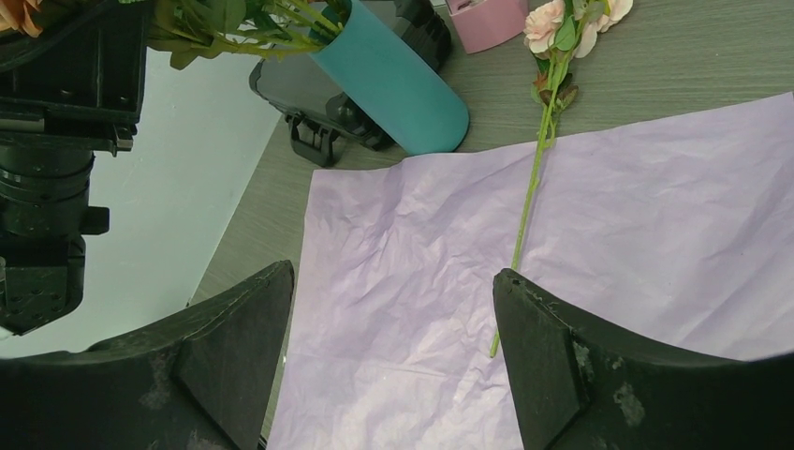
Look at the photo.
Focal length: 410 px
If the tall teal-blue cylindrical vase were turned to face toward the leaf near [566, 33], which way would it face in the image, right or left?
right

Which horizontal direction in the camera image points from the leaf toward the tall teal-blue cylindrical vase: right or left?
left

